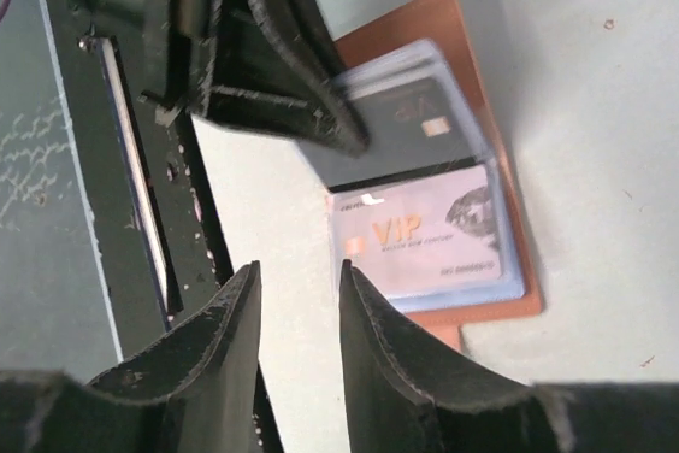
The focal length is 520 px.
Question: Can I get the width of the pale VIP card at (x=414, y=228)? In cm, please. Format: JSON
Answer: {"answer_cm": 5.6}

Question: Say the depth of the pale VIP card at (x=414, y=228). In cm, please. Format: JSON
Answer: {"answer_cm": 26.1}

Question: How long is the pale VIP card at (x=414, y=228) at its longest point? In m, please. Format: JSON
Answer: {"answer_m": 0.086}

